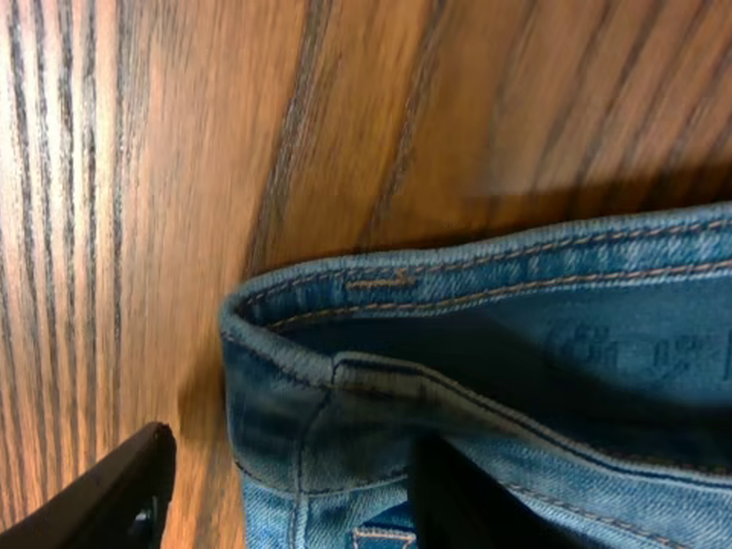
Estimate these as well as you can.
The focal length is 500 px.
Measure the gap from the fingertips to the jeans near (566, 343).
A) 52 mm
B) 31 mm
A
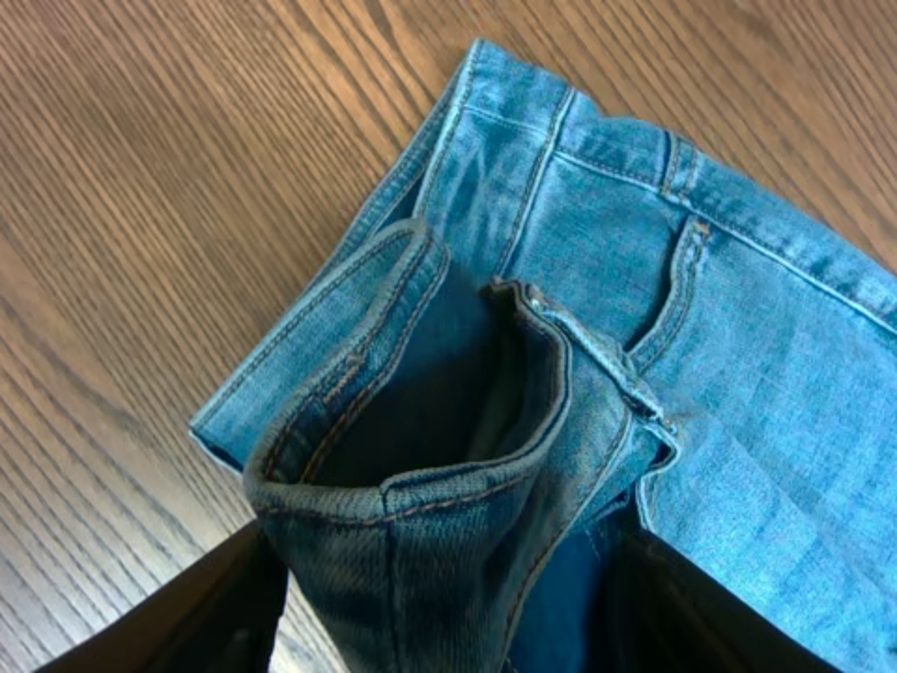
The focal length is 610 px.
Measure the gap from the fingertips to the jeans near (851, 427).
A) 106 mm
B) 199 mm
B
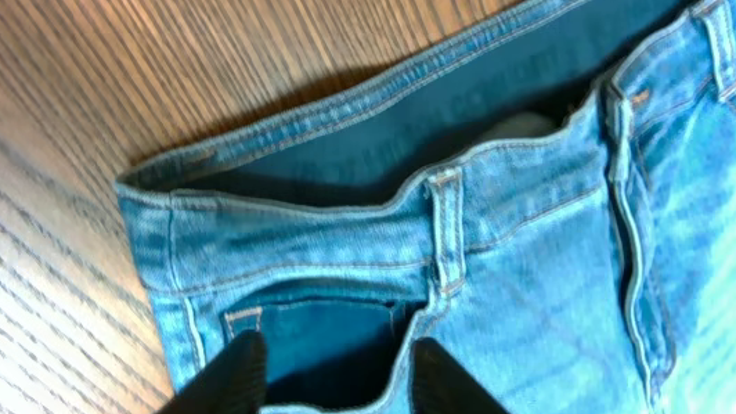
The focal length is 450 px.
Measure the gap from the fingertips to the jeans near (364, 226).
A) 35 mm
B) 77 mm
B
